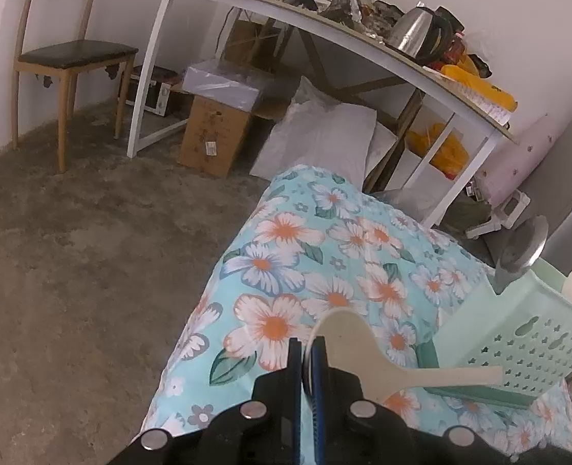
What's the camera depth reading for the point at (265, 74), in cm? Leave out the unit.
124.6
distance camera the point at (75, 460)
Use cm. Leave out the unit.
37.5
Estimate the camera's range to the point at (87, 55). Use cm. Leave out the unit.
79.0
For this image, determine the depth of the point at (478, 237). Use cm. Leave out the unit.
192.8
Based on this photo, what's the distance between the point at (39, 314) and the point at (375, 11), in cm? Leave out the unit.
194.3
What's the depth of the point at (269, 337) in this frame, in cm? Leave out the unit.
20.2
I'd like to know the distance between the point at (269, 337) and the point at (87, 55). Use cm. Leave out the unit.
112.8
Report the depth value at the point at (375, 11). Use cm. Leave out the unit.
137.7
